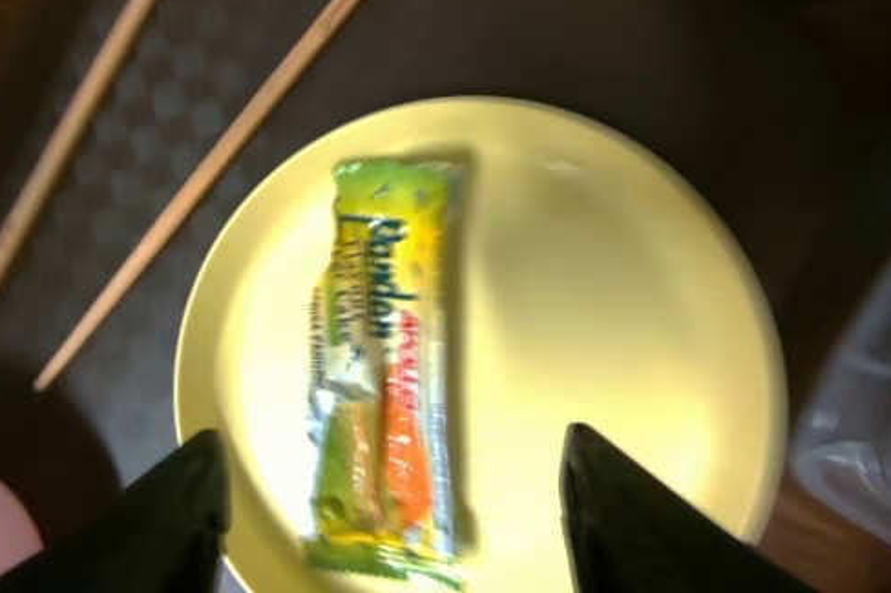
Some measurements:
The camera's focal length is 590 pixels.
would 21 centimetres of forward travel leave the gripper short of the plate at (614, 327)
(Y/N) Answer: N
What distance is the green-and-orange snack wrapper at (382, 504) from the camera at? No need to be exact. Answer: 19 centimetres
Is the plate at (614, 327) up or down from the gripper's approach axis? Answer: down
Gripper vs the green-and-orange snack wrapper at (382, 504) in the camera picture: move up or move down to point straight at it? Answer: down
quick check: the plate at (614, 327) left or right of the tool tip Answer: right
